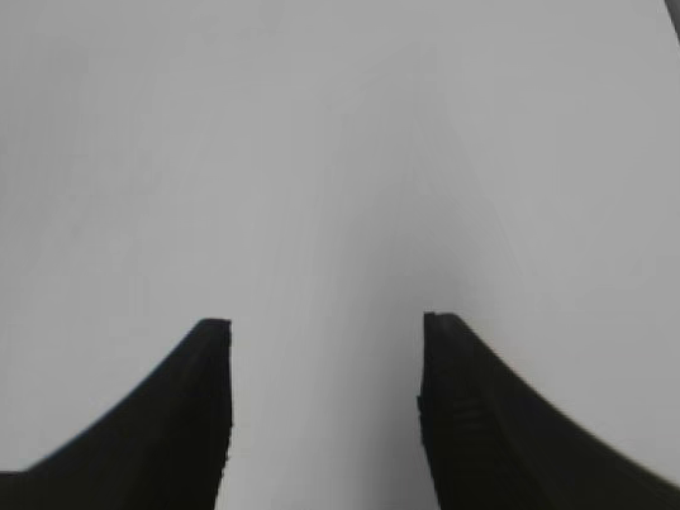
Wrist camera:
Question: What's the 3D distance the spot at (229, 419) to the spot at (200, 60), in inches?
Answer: 16

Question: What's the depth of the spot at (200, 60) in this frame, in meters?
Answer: 0.47

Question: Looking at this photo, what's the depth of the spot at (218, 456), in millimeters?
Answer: 108

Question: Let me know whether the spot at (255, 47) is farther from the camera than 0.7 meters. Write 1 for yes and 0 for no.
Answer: 0

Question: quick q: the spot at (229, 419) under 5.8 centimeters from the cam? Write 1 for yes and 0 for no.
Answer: 0

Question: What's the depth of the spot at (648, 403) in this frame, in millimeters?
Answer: 354

